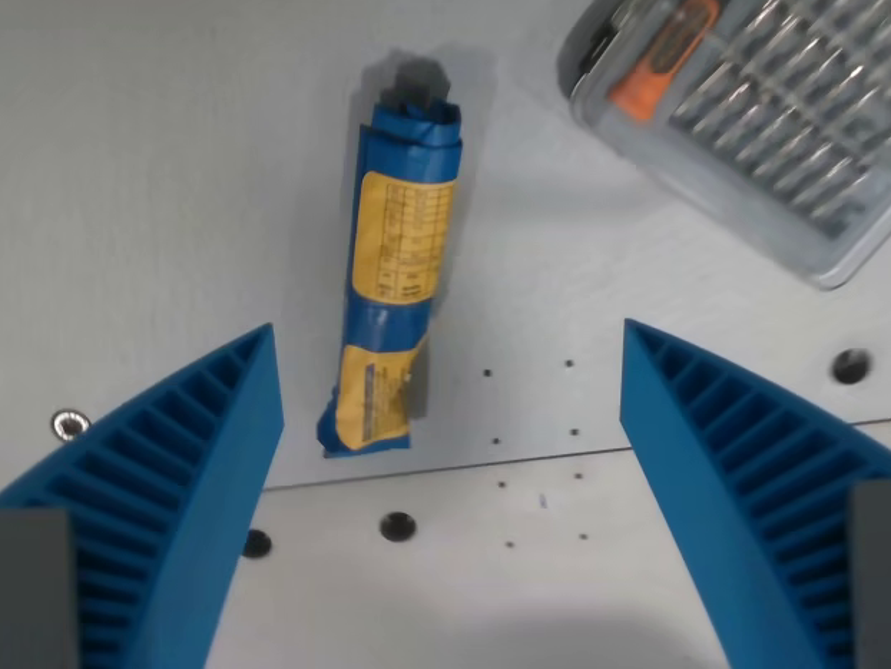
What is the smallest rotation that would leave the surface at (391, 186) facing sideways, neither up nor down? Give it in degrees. 69°
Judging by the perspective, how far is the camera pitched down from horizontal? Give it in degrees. 62°
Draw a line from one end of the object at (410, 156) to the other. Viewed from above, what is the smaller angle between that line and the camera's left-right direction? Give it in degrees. 80°
